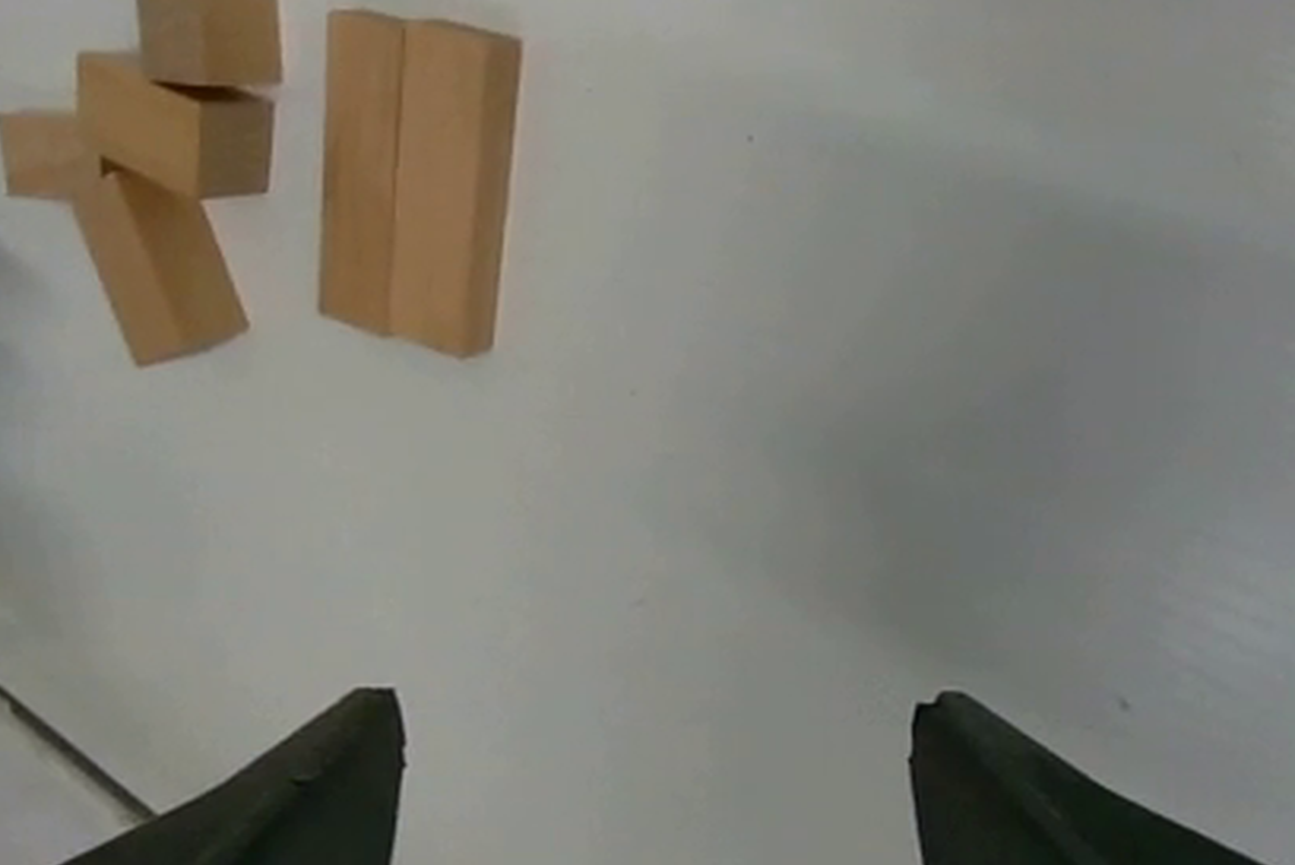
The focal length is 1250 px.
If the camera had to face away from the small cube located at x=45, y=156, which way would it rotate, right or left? Right.
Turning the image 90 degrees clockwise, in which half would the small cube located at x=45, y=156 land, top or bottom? Top.
